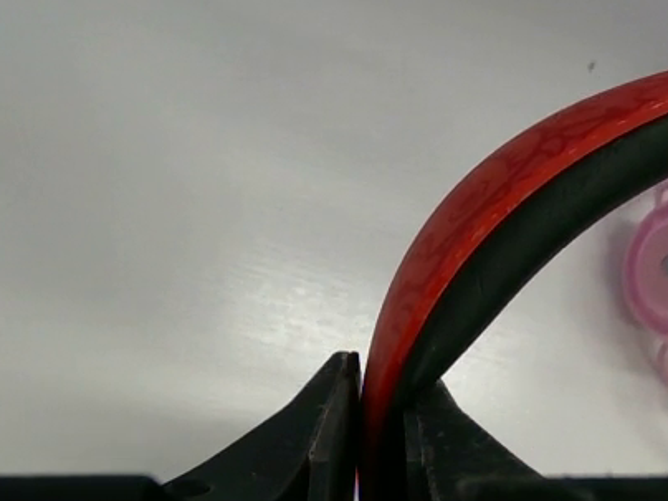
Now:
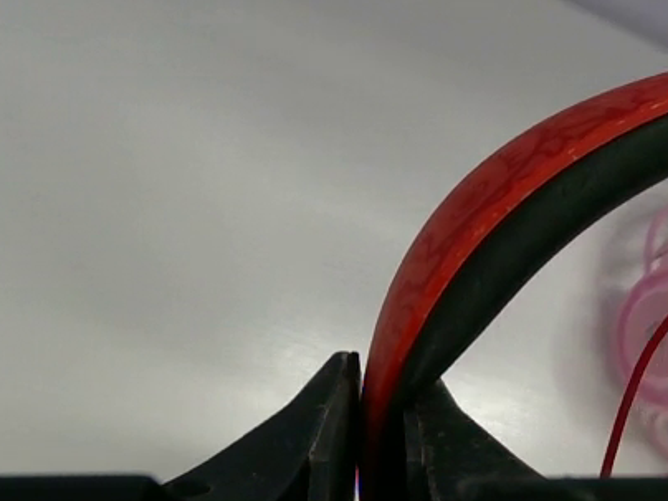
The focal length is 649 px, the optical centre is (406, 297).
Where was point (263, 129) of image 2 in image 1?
[262, 53]
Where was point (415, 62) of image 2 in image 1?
out of view
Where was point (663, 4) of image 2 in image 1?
out of view
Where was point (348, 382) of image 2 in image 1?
on the gripper
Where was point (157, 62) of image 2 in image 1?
out of view
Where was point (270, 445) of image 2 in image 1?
on the gripper
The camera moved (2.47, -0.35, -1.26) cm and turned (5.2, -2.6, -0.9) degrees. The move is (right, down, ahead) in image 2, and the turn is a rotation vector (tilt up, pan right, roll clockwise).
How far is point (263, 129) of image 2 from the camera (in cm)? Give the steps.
In image 1: (262, 53)
Lens distortion: small
Corrected for the turn = (262, 53) rotated by (-5.2, 2.6, 0.9) degrees = (300, 118)
Parallax in x = 300 − 263 = 37 px
Pixels from centre = 300 − 406 = -106 px
Depth = (focal length × move right − pixels from centre × move ahead) ÷ parallax = (649 × 2.47 − (-106) × (-1.26)) ÷ 37 = (1603.03 − 133.56) ÷ 37 = 1469.47 ÷ 37 = 39.7 cm
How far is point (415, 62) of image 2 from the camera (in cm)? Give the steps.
In image 1: out of view, so can't triangulate
Estimated depth ≈ 46.5 cm
